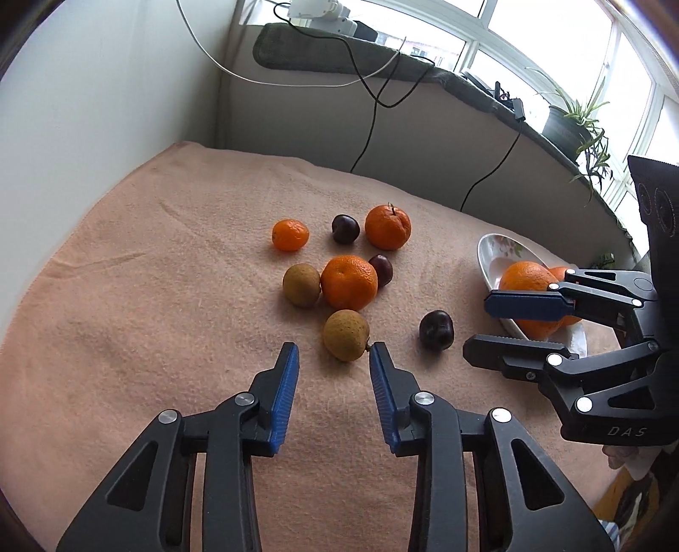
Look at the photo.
In camera coordinates, pixel column 184, row 204 has a depth of 19.9 centimeters.
Ranking pixel column 529, row 157 and pixel column 327, row 273 by depth, the farther comes out as pixel column 529, row 157.
The distance separating pixel column 184, row 204 and pixel column 447, row 81 is roughly 43.0 centimeters.
In this photo, of pixel column 402, row 67 and pixel column 269, row 501, the one closer to the camera is pixel column 269, row 501.
The scene depth at pixel column 462, row 234 is 29.3 centimeters.
Looking through the camera, pixel column 447, row 81 is about 30.7 centimeters away.
Pixel column 462, row 234 and pixel column 269, row 501 are 32.2 centimeters apart.
